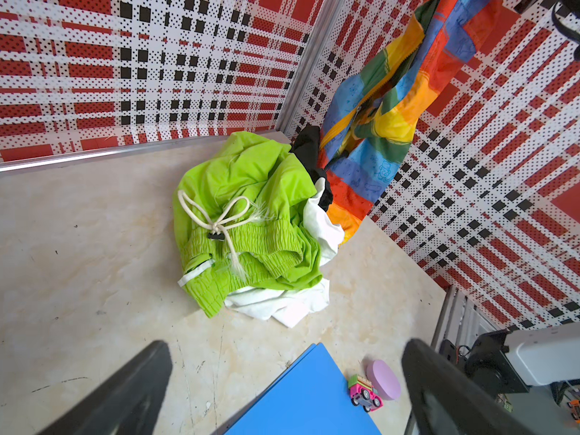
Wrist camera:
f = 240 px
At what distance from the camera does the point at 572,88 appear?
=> 47.2 cm
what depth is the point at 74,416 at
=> 6.1 cm
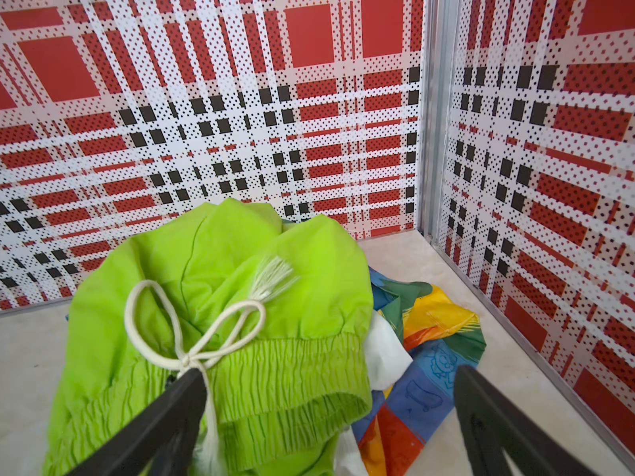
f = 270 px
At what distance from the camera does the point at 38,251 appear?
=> 53.4 cm
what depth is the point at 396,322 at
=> 25.4 cm
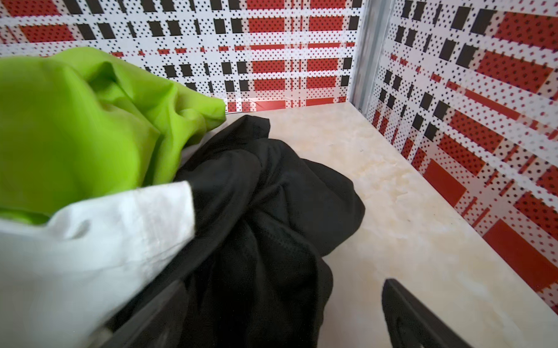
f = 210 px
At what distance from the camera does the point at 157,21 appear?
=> 37.3 cm
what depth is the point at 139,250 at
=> 9.8 cm
